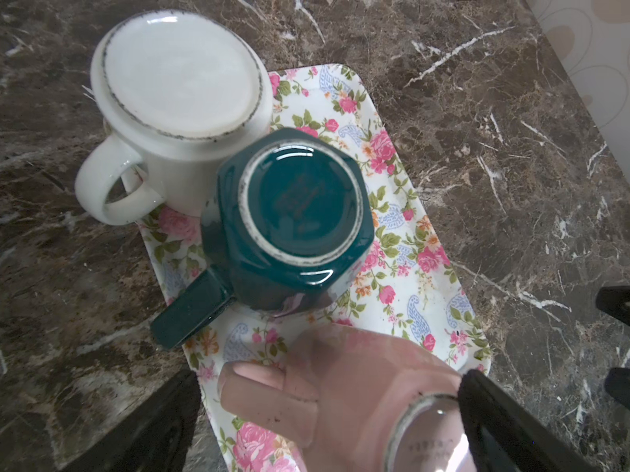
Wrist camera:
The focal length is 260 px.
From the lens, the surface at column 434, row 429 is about 90 mm away.
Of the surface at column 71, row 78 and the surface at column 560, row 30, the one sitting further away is the surface at column 560, row 30.
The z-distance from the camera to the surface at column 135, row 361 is 168 mm.
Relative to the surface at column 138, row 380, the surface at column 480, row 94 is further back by 165 mm.
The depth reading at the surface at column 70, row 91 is 196 mm.
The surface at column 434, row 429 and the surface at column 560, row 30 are 680 mm apart.
